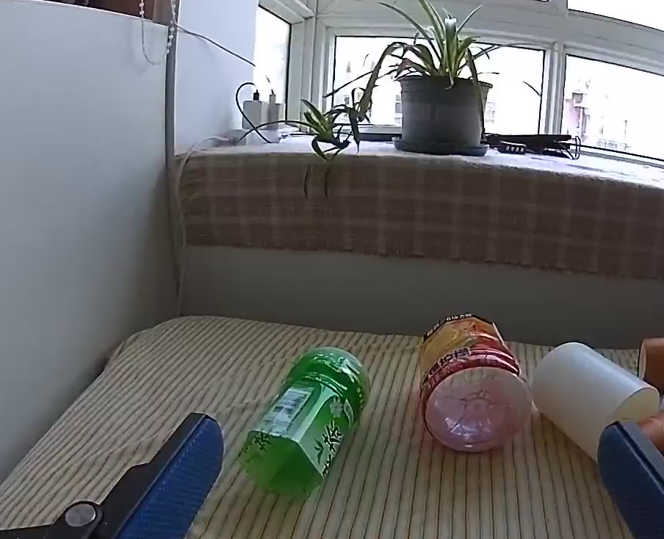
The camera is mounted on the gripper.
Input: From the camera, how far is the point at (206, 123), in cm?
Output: 69.4
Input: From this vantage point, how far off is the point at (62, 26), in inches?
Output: 14.5
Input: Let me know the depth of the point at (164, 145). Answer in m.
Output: 0.611
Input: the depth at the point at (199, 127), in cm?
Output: 67.9
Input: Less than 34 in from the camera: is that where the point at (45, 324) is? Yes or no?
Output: Yes.
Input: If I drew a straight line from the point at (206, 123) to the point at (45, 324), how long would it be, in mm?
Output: 416
